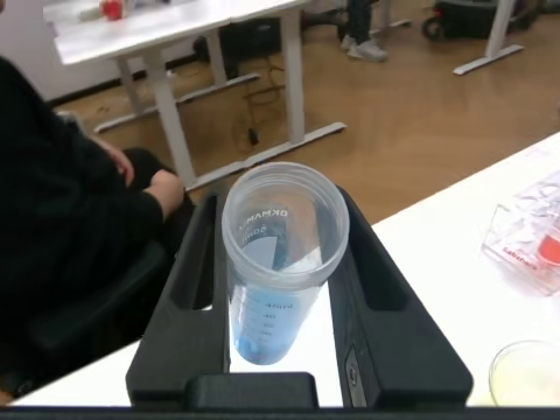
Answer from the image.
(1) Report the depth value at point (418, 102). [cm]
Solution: About 220.6 cm.
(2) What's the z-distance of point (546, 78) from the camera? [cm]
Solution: About 228.6 cm.
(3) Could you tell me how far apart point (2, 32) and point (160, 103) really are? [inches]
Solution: About 73.2 in.
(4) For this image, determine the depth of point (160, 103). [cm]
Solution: About 144.6 cm.
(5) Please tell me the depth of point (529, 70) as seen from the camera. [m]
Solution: About 2.382 m.
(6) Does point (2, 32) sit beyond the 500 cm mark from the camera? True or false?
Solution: False.
